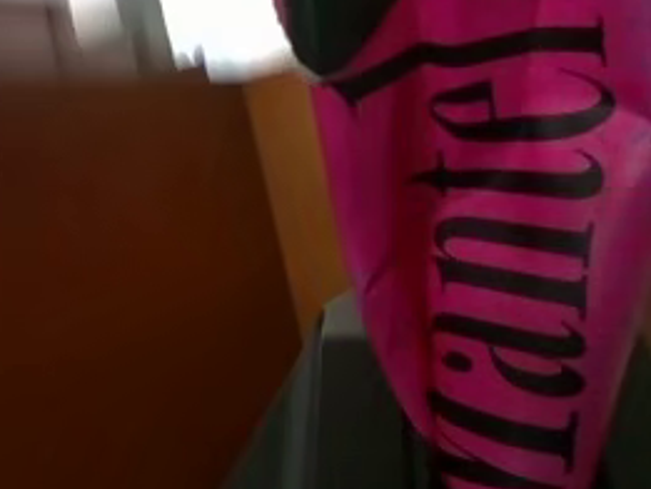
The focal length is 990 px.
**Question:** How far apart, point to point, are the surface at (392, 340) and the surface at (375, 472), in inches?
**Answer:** Straight line: 0.4 in.

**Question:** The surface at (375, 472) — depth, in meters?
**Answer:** 0.065 m, roughly.

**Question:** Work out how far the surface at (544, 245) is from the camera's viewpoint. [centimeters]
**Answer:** Looks like 5.6 cm.

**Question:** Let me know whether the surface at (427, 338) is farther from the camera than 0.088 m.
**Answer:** No

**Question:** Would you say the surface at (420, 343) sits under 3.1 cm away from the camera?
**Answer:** No

